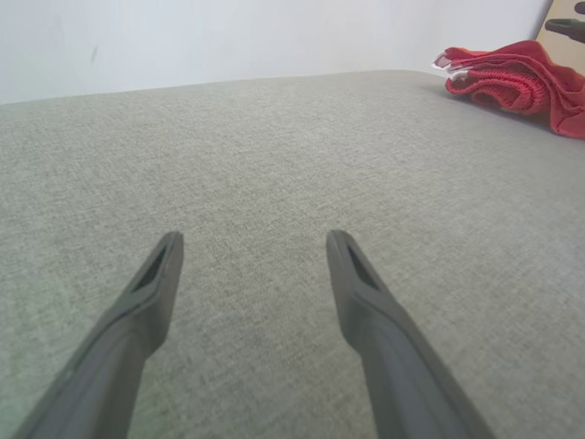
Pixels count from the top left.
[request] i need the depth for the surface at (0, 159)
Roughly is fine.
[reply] Approximately 6in.
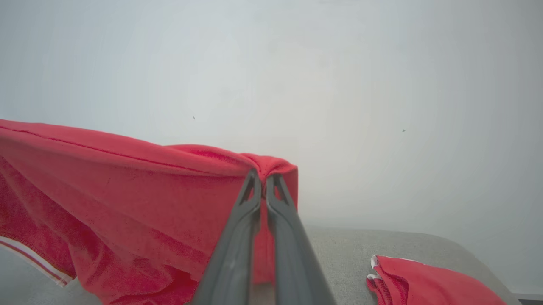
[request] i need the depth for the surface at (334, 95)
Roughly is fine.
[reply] Approximately 21in.
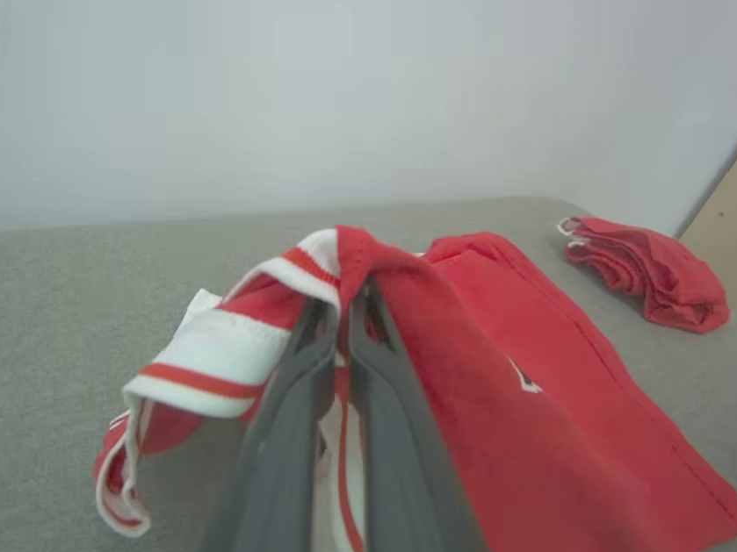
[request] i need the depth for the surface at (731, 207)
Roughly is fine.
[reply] Approximately 45in.
